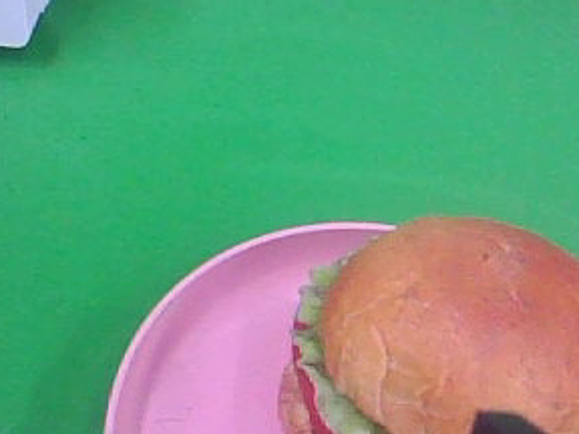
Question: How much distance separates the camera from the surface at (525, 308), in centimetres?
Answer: The camera is 32.9 centimetres from the surface at (525, 308).

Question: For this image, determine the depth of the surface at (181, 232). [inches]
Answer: About 18.2 inches from the camera.

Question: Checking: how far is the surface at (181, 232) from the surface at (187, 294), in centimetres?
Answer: Straight line: 5.9 centimetres.

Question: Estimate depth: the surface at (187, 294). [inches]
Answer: About 16.1 inches from the camera.

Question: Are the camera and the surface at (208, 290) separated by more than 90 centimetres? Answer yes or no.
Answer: no

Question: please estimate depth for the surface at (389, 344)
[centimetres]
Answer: I'd say 33.0 centimetres.

